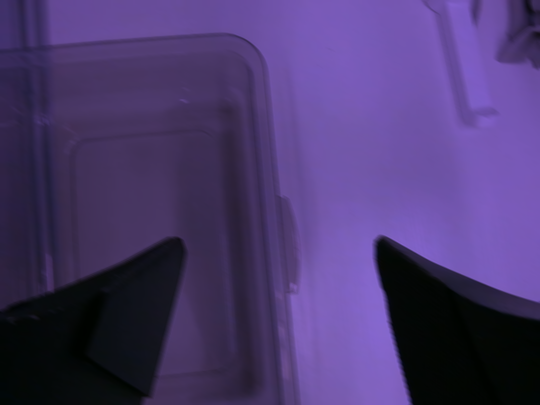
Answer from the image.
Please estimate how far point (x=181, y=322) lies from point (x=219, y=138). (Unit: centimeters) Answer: 22.3 cm
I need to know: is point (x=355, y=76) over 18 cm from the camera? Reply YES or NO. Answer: YES
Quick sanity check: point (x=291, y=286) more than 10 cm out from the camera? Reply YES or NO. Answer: YES
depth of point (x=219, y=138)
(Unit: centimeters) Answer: 40.2 cm
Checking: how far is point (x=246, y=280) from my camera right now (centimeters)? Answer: 38.8 cm
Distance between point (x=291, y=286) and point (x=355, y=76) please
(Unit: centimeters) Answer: 27.3 cm
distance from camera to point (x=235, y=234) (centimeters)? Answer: 39.3 cm
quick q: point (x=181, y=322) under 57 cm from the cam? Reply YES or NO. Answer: YES
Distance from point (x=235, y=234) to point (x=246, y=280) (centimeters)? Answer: 5.6 cm
